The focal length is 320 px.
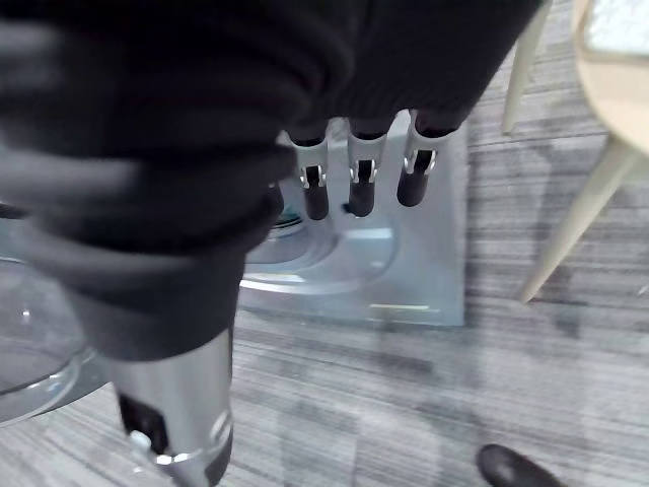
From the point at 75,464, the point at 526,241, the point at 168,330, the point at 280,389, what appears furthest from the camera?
the point at 75,464

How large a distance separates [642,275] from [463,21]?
29.08 inches

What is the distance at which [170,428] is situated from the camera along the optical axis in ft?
0.24

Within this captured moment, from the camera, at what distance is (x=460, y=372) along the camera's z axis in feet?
1.97

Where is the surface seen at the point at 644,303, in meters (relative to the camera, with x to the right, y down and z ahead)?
(0.562, 0.075, 0.530)

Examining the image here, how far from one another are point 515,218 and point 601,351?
0.932 feet

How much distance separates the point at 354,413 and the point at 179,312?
673 mm

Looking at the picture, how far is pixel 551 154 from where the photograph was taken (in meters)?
0.69

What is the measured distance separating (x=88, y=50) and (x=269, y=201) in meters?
0.04

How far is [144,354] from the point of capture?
2.55 inches

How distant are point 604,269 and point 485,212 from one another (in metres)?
0.23

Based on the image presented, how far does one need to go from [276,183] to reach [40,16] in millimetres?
42

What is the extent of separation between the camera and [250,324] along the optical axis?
85.0 centimetres

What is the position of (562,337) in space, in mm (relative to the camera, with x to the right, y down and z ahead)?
(441, 137, 559)

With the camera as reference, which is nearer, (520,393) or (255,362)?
(520,393)

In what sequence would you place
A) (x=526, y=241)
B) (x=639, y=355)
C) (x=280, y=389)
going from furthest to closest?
(x=280, y=389), (x=526, y=241), (x=639, y=355)

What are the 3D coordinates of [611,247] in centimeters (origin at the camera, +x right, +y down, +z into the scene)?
(55.6, -2.2, 58.6)

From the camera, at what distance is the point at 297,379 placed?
733 millimetres

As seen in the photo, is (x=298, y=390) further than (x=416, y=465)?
Yes

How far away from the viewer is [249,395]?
77.0 centimetres

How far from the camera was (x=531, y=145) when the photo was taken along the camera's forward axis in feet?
2.36

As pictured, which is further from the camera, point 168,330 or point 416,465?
point 416,465

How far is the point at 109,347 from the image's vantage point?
6.5 centimetres
